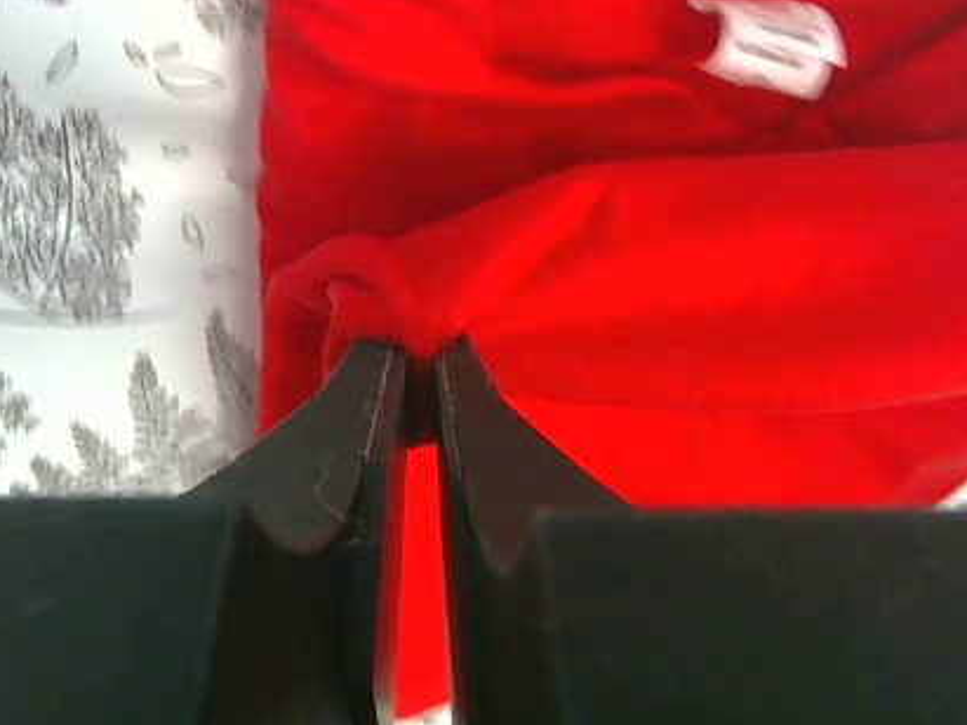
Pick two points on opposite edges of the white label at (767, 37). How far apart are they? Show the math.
Actual size ≈ 1.7 cm
Endpoints: (766, 84), (768, 0)
Size in the image = sqrt((768 - 766)^2 + (84 - 0)^2) = 84 px
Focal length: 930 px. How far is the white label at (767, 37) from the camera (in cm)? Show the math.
Distance from the camera = focal length * actual size / size in the image = 930 * 1.7 / 84 = 18.8 cm
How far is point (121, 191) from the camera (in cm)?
16.9
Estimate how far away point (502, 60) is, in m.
0.173
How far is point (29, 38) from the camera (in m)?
0.147
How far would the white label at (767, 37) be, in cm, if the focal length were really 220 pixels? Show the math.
Distance from the camera = focal length * actual size / size in the image = 220 * 1.7 / 84 = 4.5 cm
